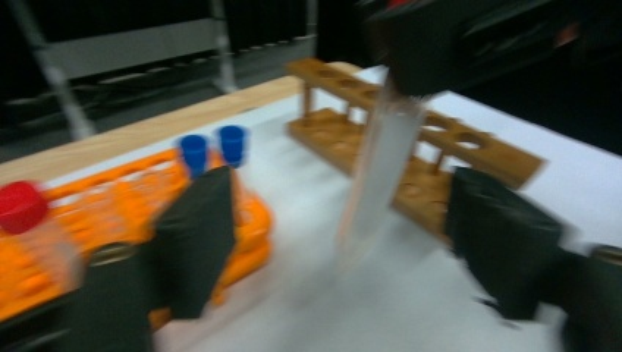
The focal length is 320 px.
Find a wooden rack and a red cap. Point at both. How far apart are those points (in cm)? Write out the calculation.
Wooden rack: at (418, 185), depth ~ 29.4 cm
Red cap: at (21, 207), depth ~ 12.1 cm
Offset across the image ~ 21.0 cm
Depth offset = 29.4 - 12.1 = 17.3 cm
Total distance = sqrt(offset across the image**2 + depth offset**2) = sqrt(21.0**2 + 17.3**2) = 27.2 cm
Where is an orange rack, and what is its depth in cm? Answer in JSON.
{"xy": [110, 213], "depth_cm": 21.4}
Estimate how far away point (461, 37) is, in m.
0.077
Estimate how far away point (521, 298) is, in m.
0.068
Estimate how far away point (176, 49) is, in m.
1.602
